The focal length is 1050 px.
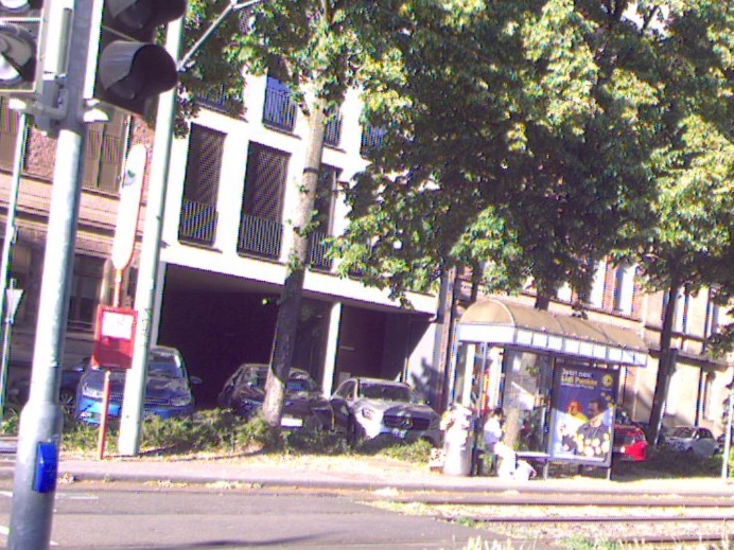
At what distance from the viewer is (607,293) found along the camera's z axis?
144ft

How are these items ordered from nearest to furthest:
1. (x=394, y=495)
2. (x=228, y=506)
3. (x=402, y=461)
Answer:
(x=228, y=506), (x=394, y=495), (x=402, y=461)

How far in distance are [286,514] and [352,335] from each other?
88.9ft

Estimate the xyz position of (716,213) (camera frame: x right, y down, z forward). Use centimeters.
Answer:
(735, -125, 2148)

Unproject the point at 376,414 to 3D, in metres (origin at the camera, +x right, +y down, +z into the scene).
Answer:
(0.21, 2.62, 20.14)

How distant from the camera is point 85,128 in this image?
174 inches

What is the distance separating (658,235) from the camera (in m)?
18.7

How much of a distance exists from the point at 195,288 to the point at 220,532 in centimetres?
2878

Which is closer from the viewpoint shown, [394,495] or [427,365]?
[394,495]

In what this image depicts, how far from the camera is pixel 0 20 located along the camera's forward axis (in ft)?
13.5

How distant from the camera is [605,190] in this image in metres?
19.3

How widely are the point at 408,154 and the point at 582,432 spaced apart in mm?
6301

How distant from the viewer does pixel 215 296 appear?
39.4 meters

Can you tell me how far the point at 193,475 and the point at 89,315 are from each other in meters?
19.5

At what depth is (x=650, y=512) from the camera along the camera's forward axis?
17.1 m

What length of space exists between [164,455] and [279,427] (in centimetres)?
192

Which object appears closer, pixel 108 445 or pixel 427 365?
pixel 108 445

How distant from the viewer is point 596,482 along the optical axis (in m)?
19.9

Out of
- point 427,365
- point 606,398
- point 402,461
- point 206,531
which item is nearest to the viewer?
point 206,531

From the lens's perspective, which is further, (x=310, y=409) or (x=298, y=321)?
(x=310, y=409)

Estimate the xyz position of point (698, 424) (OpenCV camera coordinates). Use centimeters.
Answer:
(1614, 694, 4913)

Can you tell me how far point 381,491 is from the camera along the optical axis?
1414 centimetres

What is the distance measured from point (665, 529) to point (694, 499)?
14.9 feet
